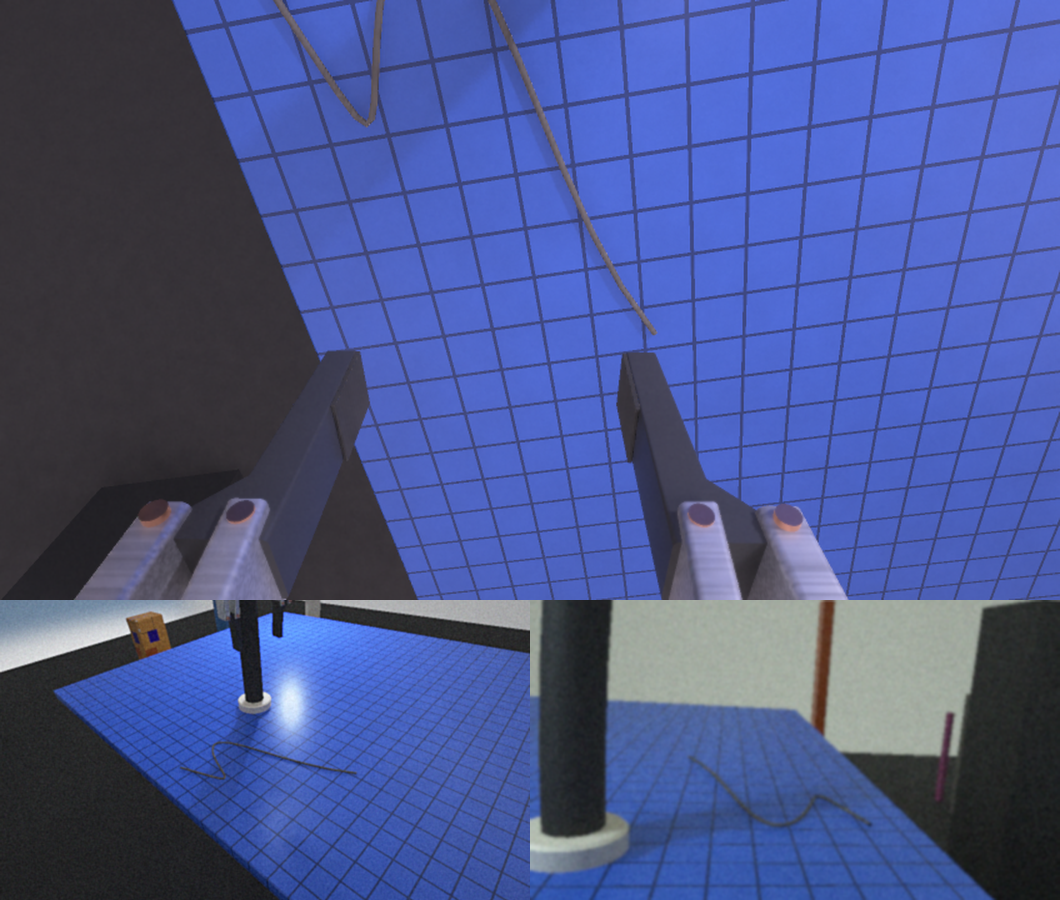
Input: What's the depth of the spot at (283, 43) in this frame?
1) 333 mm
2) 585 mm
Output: 1) 333 mm
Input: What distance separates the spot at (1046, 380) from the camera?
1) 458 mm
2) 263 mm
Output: 1) 458 mm
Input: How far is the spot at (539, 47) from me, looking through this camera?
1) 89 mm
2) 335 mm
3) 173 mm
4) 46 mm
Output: 2) 335 mm
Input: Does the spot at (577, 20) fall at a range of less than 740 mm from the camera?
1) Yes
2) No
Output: 1) Yes
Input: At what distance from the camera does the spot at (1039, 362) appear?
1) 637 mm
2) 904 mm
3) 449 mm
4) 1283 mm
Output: 3) 449 mm
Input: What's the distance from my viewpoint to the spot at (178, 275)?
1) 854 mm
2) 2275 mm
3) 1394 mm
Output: 3) 1394 mm
